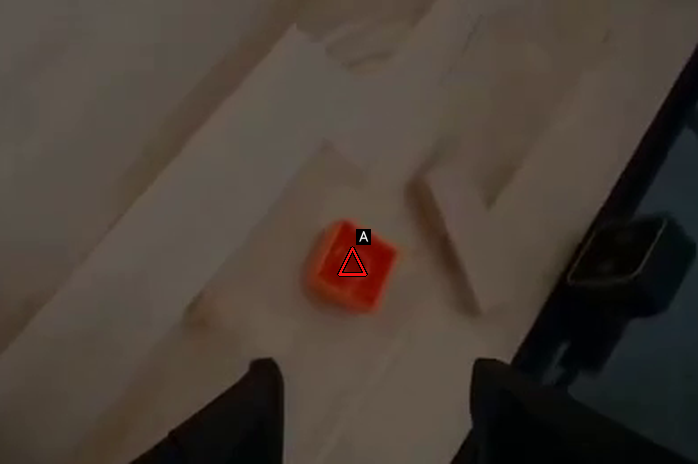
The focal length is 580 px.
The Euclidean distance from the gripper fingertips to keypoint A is 15.4 cm.
